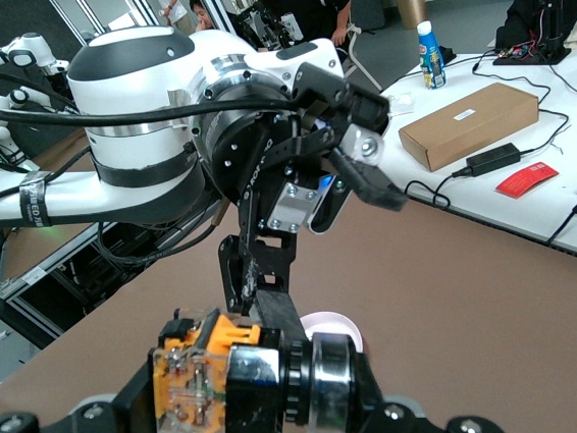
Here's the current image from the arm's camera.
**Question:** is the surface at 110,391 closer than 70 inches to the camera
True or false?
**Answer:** true

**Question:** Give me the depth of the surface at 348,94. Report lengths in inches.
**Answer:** 8.8 inches

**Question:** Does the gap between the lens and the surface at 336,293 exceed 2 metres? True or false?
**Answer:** false

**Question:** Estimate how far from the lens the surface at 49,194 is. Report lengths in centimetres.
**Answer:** 33.4 centimetres

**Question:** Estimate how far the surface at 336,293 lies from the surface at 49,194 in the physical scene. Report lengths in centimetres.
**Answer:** 60.9 centimetres

